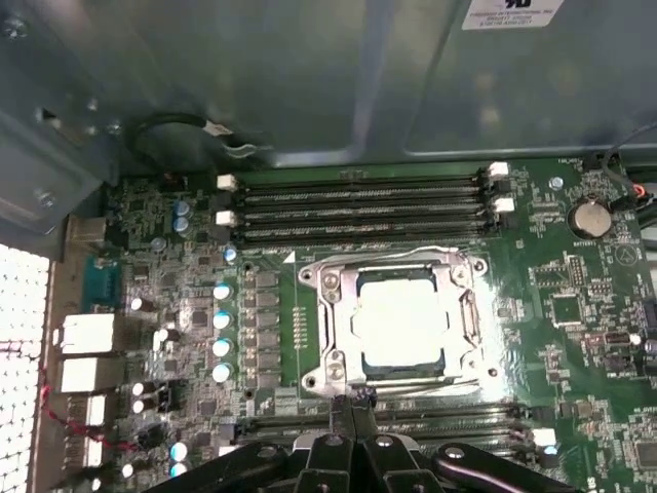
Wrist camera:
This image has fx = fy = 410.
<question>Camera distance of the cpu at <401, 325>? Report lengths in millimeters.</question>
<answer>Looks like 210mm.</answer>
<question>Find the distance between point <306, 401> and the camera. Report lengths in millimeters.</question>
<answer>It's 208mm away.</answer>
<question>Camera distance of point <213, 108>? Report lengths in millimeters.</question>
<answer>Roughly 183mm from the viewpoint.</answer>
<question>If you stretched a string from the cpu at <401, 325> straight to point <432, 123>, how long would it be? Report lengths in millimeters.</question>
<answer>Straight line: 103mm.</answer>
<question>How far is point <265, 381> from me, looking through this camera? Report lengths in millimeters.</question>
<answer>Looks like 207mm.</answer>
